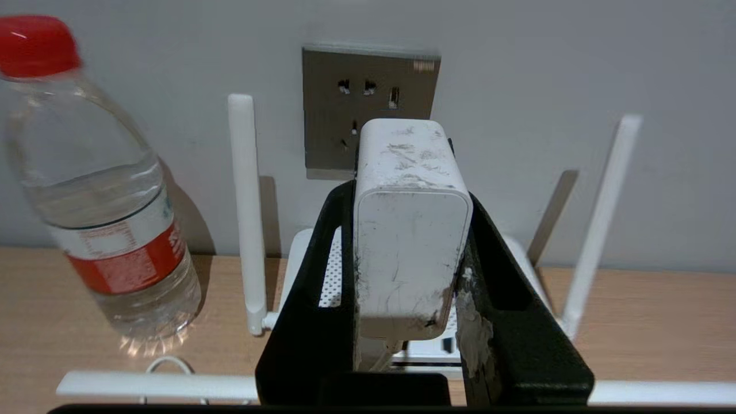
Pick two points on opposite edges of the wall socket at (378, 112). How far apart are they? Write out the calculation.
Real size ≈ 8.5 cm
Edges: (303, 112), (431, 112)
Size in the image = 431 − 303 = 128 px
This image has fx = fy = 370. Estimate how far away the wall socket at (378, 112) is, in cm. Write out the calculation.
Depth = focal length × real size / size in the image = 370 × 8.5 / 128 = 24.6 cm
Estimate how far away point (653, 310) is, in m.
0.340
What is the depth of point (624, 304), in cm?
34.5
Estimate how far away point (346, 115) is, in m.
0.250
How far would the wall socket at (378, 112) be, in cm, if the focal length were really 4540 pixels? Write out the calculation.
Depth = focal length × real size / size in the image = 4540 × 8.5 / 128 = 301.5 cm
